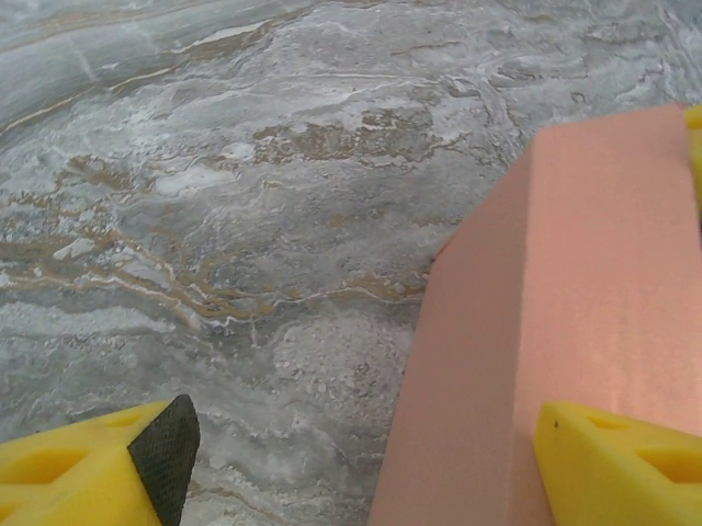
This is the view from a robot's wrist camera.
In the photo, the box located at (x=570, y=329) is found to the right of the gripper.
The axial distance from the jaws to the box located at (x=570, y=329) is 2.0 cm.
